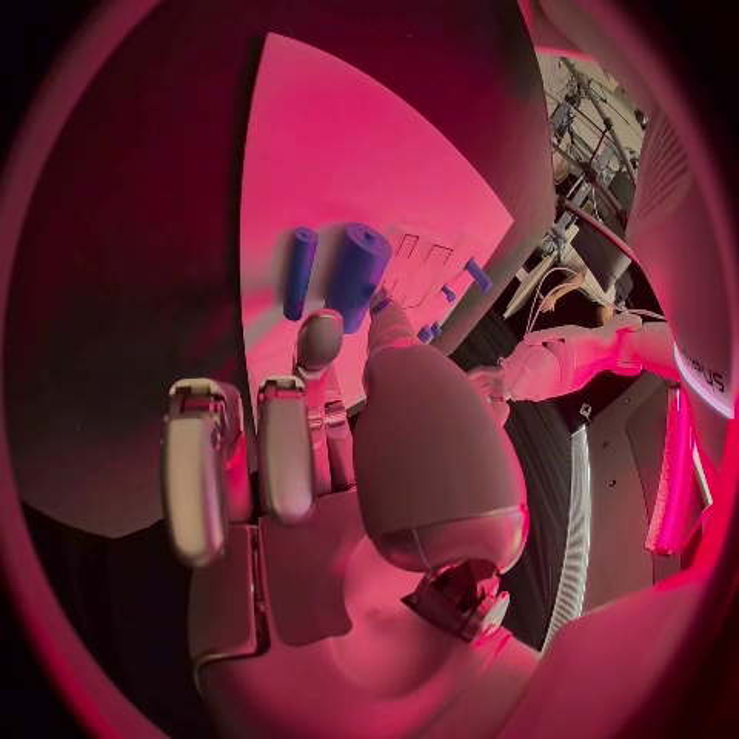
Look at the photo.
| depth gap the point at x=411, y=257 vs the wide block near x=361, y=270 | 0.05m. |
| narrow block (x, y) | x=299, y=273 |
